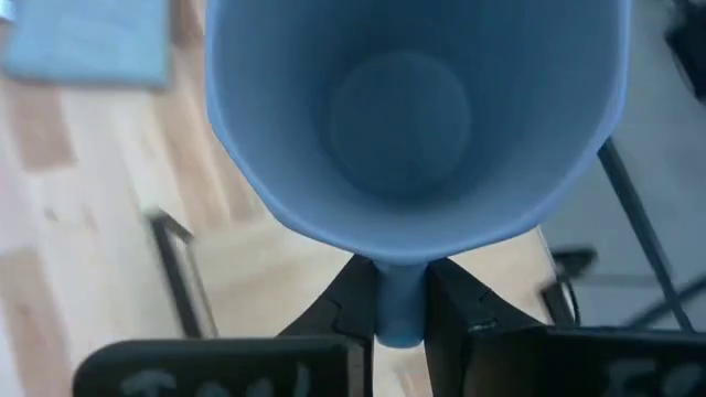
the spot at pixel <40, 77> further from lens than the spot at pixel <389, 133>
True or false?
True
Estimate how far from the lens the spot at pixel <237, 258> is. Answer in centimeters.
35.9 cm
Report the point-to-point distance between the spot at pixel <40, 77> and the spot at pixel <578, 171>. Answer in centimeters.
49.8 cm
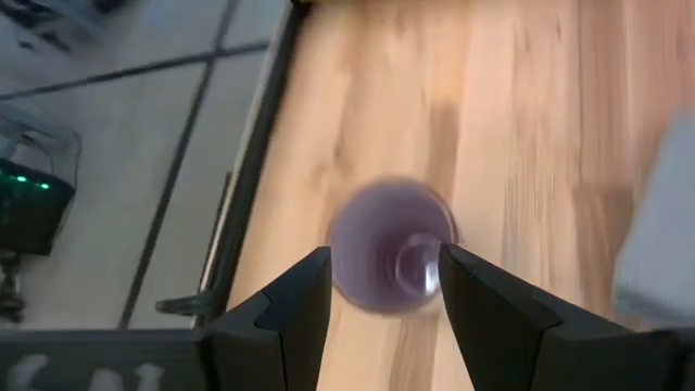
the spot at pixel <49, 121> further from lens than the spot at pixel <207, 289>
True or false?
True
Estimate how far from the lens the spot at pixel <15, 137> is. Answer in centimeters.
235.1 cm
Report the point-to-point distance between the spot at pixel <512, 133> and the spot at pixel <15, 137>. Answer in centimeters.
317.5 cm
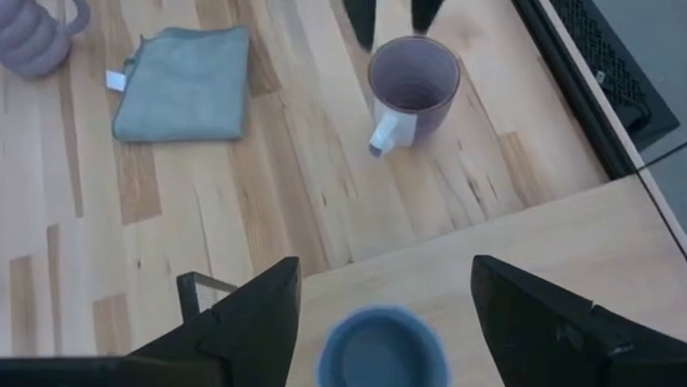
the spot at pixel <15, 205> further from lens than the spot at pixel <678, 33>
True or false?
False
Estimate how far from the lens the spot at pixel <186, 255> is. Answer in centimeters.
44.3 cm
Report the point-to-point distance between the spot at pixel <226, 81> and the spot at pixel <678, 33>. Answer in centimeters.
180.3 cm
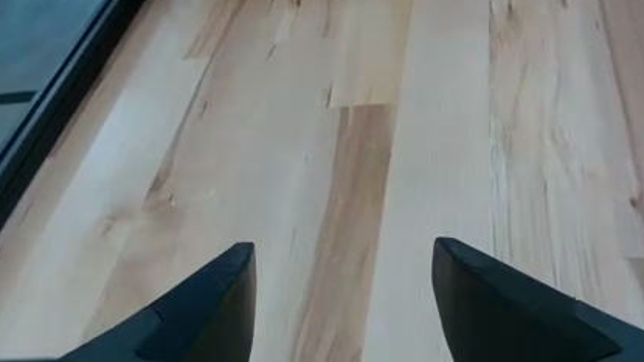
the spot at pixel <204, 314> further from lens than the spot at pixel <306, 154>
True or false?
False
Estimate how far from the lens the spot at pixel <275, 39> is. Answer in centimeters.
32.5 cm
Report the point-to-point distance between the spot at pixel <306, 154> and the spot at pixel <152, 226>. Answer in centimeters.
8.8 cm
